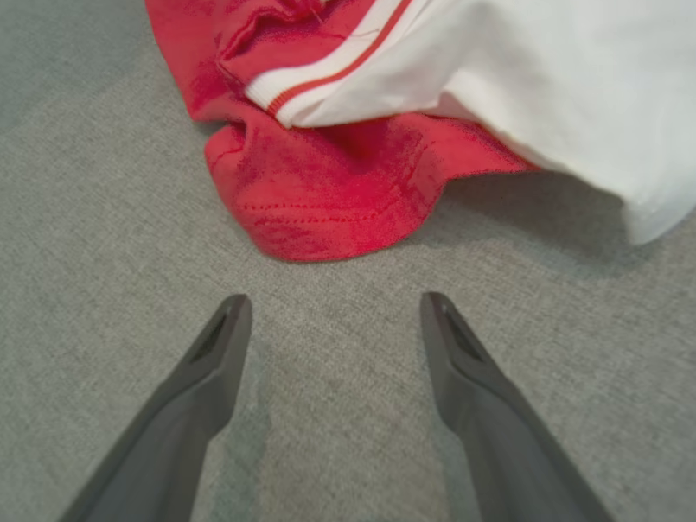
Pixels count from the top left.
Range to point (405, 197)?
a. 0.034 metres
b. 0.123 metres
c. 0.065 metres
b
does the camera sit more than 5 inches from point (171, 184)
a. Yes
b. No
a
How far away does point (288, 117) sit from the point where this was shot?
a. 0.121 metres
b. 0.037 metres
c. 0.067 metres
a
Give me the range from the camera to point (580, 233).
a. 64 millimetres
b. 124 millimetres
b
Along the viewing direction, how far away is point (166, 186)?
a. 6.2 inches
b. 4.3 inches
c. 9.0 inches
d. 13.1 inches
a
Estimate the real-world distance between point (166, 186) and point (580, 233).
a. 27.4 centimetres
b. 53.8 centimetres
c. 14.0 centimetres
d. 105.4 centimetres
c
